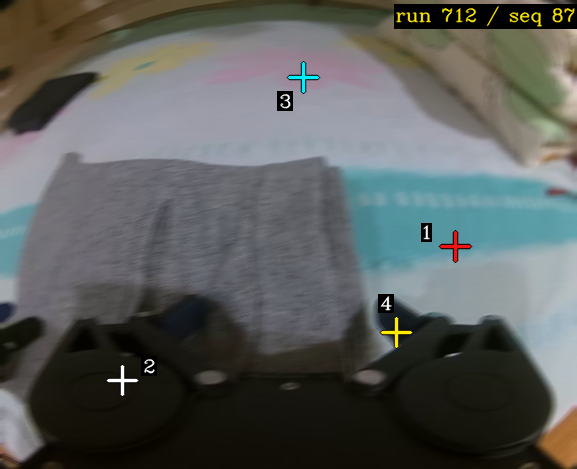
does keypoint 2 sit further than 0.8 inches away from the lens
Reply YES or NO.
YES.
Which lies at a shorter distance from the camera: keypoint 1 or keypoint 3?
Keypoint 1.
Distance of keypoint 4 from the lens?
About 4.2 inches.
